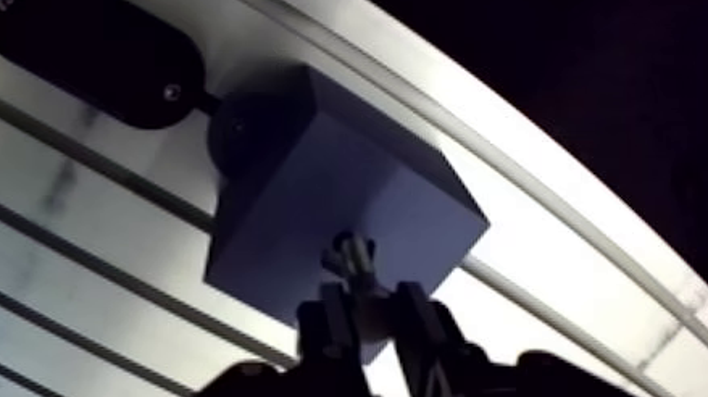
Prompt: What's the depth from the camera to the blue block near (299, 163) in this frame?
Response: 197 mm.

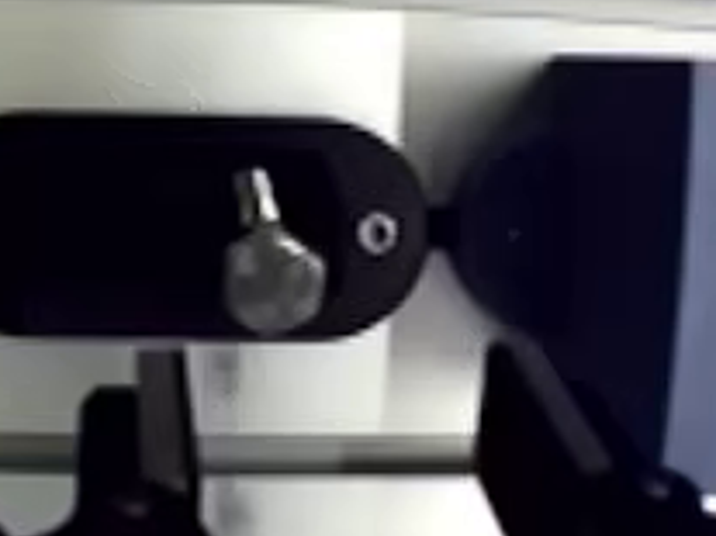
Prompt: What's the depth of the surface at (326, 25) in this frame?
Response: 270 mm.

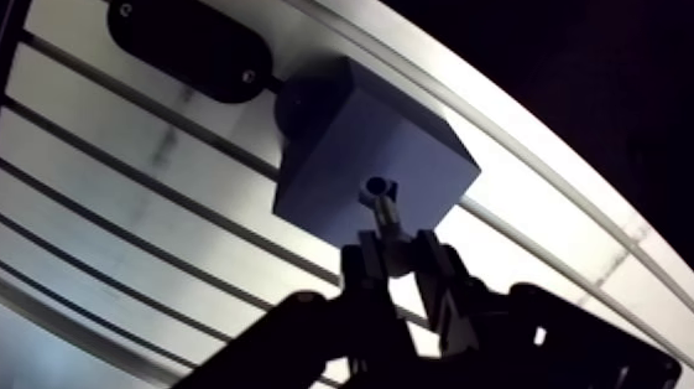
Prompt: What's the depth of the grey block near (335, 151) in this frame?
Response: 215 mm.

